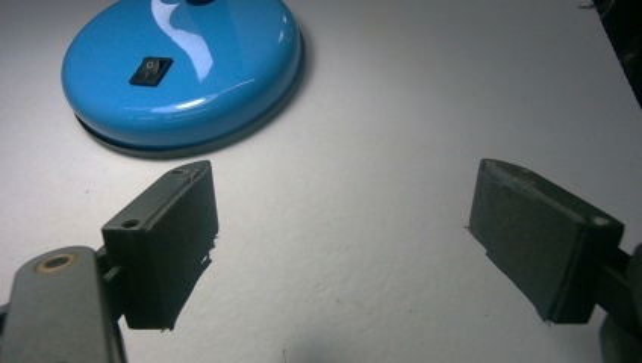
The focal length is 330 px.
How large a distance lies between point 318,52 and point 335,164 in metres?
0.09

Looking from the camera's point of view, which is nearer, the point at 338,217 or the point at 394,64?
the point at 338,217

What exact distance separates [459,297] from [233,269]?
90 millimetres

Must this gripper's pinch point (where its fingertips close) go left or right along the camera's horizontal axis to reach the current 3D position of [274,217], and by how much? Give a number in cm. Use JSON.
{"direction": "left", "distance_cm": 2.9}

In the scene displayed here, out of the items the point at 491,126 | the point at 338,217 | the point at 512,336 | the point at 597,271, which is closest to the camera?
the point at 597,271

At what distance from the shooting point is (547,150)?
0.16 meters

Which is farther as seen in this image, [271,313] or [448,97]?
[448,97]

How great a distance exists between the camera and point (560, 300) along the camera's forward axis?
0.221 ft

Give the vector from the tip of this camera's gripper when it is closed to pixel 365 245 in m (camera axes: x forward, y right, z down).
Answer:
(0.027, 0.010, 0.021)

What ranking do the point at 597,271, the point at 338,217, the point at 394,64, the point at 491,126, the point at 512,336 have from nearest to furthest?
the point at 597,271, the point at 512,336, the point at 338,217, the point at 491,126, the point at 394,64

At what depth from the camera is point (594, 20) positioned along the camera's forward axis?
0.708 feet

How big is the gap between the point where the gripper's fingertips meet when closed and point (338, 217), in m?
0.04

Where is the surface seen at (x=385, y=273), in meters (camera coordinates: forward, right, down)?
(0.133, 0.026, 0.037)

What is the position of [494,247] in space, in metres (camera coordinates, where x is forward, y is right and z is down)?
(0.085, 0.045, 0.017)

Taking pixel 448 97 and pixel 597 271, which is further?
pixel 448 97

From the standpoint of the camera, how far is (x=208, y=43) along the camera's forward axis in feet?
0.60

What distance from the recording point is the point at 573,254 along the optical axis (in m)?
0.06

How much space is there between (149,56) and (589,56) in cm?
25.5

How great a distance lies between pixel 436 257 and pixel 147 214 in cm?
11.0

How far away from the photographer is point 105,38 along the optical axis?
18.9 centimetres

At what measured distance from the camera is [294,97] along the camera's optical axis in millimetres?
189

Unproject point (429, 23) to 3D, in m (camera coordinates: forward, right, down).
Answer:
(0.222, 0.074, -0.107)

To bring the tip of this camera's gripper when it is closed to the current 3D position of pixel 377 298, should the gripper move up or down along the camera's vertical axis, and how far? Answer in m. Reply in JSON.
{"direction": "down", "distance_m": 0.039}

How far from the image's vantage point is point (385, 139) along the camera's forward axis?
0.17 m

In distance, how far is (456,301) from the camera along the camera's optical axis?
0.412 feet

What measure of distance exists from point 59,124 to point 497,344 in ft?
0.79

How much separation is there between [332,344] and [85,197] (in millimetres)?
135
